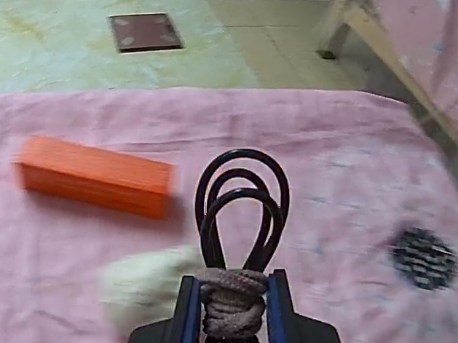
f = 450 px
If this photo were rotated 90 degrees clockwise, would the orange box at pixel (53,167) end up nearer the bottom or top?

top

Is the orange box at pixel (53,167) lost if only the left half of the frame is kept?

no

